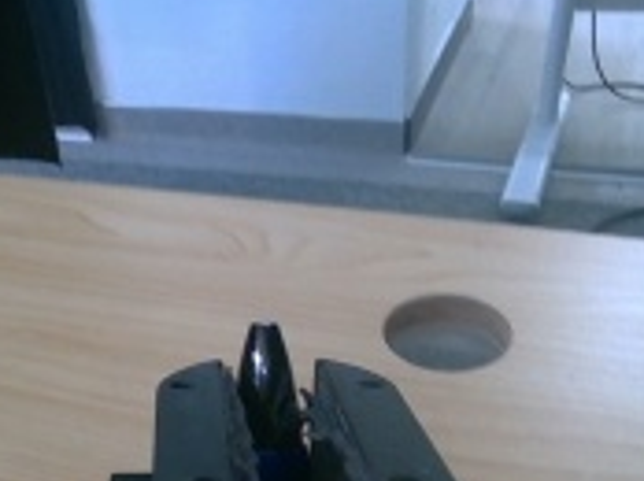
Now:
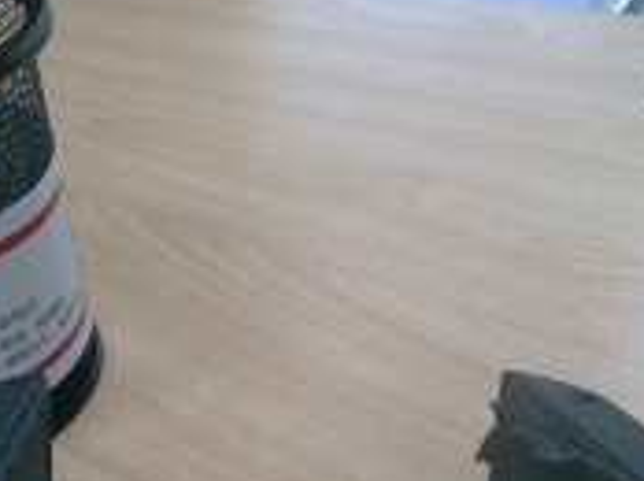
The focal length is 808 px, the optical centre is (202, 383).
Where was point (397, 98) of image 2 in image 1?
[132, 363]
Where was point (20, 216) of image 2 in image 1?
out of view
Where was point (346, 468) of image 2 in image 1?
out of view
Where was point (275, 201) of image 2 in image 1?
out of view
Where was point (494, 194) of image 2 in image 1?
out of view
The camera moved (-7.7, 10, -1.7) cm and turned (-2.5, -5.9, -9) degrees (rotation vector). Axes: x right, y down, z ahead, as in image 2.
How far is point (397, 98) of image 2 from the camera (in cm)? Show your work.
Same point in image 1: (132, 363)
Lens distortion: small
With the camera's turn undone = (132, 363) rotated by (2.5, 5.9, 9) degrees = (222, 324)
Disparity in y = 324 - 98 = 226 px
Pixels from centre = 324 - 383 = -59 px
Depth = (focal length · move down - pixels from centre · move ahead) / disparity = (808 · 10 - (-59) · (-1.7)) / 226 = (8080 - 100.3) / 226 = 7979.7 / 226 = 35.3 cm
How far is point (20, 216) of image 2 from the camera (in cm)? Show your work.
Same point in image 1: out of view, so can't triangulate
Estimated depth ≈ 17.6 cm
